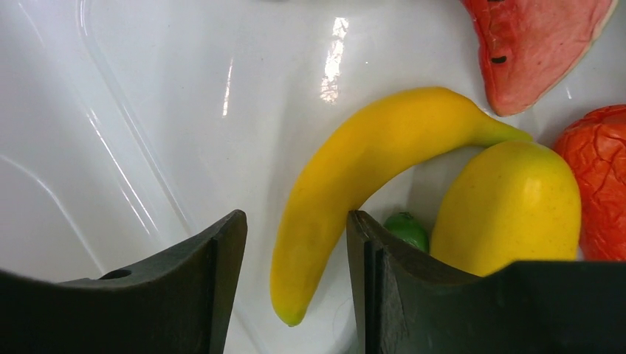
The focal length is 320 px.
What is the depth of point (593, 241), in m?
0.140
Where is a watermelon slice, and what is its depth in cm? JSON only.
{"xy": [537, 33], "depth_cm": 11.9}
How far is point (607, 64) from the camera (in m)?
0.128
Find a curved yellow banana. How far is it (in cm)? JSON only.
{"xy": [424, 121], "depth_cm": 13.1}
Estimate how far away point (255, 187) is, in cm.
18.4
